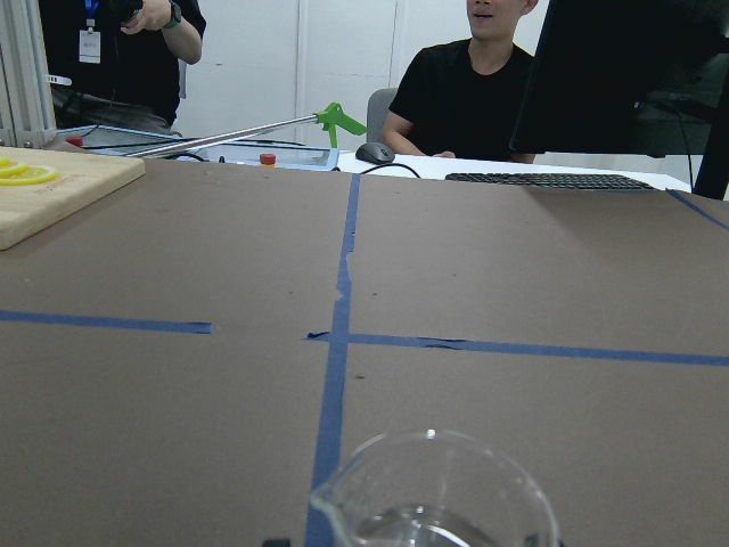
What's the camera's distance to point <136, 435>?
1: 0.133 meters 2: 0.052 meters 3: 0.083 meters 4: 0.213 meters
4
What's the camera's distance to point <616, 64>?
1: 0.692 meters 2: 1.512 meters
1
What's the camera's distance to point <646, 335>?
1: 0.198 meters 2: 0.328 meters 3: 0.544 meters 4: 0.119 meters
2
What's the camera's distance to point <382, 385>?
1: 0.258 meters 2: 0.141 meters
1
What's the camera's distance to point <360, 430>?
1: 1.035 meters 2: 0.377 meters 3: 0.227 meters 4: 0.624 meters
3
